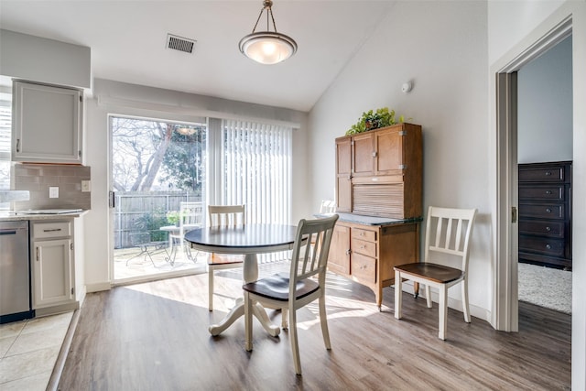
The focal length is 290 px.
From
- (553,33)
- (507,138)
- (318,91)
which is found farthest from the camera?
(318,91)

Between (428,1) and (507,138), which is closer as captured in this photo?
(507,138)

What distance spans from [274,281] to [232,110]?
2836 mm

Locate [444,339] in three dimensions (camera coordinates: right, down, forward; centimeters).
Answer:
(113, 108, 216)

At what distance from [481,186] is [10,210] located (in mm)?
4425

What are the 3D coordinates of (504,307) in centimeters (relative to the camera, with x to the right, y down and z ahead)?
(167, 89, 229)

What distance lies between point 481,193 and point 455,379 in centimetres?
152

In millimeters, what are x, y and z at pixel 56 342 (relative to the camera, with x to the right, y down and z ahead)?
(-1749, 1090, 2137)

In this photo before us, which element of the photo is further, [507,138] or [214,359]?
[507,138]

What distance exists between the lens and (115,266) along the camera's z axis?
3.60 meters

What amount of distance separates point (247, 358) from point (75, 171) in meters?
2.75

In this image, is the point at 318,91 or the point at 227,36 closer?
the point at 227,36

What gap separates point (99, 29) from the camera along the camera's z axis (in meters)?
2.76

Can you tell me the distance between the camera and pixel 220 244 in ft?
6.18

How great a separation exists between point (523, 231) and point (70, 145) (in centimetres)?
599

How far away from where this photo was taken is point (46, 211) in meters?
2.80

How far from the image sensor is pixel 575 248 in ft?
4.66

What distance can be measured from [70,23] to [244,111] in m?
2.11

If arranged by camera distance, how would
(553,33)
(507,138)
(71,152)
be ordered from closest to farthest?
1. (553,33)
2. (507,138)
3. (71,152)

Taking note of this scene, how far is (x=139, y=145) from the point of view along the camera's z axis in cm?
366

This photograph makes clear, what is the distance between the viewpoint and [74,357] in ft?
6.39

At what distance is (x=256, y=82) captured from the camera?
155 inches

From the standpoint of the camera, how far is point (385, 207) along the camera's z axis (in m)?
3.06
